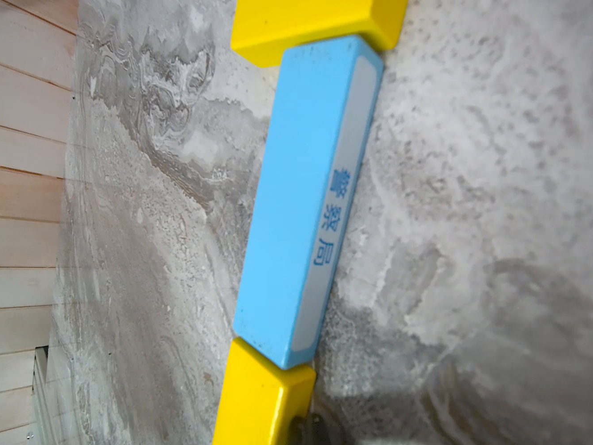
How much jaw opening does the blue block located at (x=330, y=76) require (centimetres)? 3 centimetres
